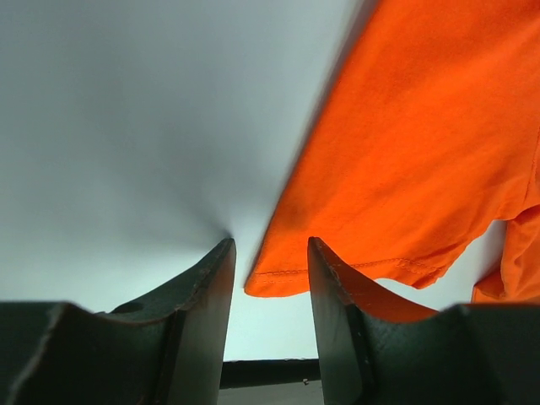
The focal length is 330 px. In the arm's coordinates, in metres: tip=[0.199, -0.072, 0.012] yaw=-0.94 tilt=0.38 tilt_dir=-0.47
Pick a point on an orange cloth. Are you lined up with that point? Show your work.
Orange cloth: at (420, 152)
Where the gripper would land: (261, 231)
Gap right in the picture ≈ 0.077 m
Gap up in the picture ≈ 0.028 m
Picture right, in the arm's axes = (cos(yaw), sin(yaw)) = (cos(-0.94), sin(-0.94)) = (0.590, -0.808)
Picture up, in the arm's axes = (-sin(yaw), cos(yaw)) = (0.808, 0.590)
Move = gap right * picture right + gap up * picture up = 0.077 * (0.590, -0.808) + 0.028 * (0.808, 0.590) = (0.068, -0.046) m
Target = tip + move = (0.199, -0.072) + (0.068, -0.046) = (0.267, -0.118) m
Length of the move = sqrt(0.068^2 + (-0.046)^2) = 0.082 m
Lined up (within 0.02 m)? 0.082 >= 0.02, so no
